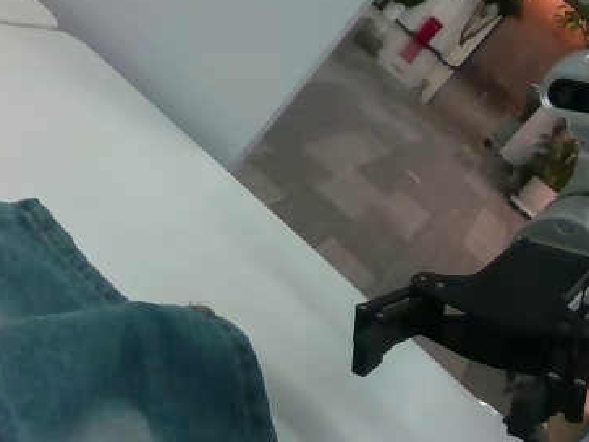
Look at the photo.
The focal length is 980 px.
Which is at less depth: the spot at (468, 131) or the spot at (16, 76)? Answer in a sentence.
Looking at the spot at (468, 131) and the spot at (16, 76), the camera sits closer to the spot at (16, 76).

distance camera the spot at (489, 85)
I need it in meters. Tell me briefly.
The spot at (489, 85) is at a depth of 5.18 metres.

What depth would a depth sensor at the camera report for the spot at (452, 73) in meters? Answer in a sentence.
The z-distance from the camera to the spot at (452, 73) is 5.19 metres.

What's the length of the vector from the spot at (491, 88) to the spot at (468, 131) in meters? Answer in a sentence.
A straight line from the spot at (491, 88) to the spot at (468, 131) would be 0.25 metres long.

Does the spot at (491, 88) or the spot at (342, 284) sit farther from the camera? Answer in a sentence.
Ranking the spot at (491, 88) and the spot at (342, 284) by depth, the farther comes out as the spot at (491, 88).

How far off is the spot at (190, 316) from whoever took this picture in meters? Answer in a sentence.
The z-distance from the camera to the spot at (190, 316) is 0.50 metres.

